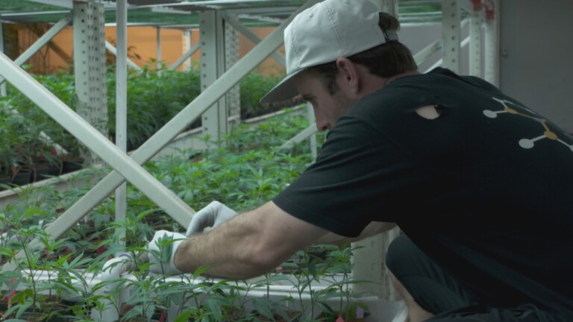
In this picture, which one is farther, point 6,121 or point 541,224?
point 6,121

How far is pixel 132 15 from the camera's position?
5590 mm

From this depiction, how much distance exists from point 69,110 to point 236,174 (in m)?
1.12

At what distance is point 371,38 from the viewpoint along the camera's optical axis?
1.87 meters

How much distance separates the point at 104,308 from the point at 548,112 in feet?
25.2

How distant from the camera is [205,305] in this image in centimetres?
202

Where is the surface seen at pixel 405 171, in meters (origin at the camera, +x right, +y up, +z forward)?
(0.24, -0.02, 1.61)

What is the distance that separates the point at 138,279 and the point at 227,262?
0.35 metres

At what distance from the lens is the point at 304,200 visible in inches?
63.4

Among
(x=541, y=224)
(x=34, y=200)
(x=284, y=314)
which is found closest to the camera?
(x=541, y=224)

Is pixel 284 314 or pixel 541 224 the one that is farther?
pixel 284 314

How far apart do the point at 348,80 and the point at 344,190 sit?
356 mm

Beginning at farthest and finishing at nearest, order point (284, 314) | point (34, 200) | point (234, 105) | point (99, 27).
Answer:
point (234, 105)
point (99, 27)
point (34, 200)
point (284, 314)

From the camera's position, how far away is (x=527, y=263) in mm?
1650

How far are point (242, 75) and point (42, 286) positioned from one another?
0.99 metres

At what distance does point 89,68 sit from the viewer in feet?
15.6

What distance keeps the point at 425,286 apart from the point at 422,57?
3525 mm

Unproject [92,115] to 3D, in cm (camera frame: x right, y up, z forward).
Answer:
(-117, 27, 479)

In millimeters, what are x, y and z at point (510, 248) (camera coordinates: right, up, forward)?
(472, -184, 1660)

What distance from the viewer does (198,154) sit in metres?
5.31

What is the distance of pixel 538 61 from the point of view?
8719 millimetres

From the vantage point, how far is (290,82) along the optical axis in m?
1.99
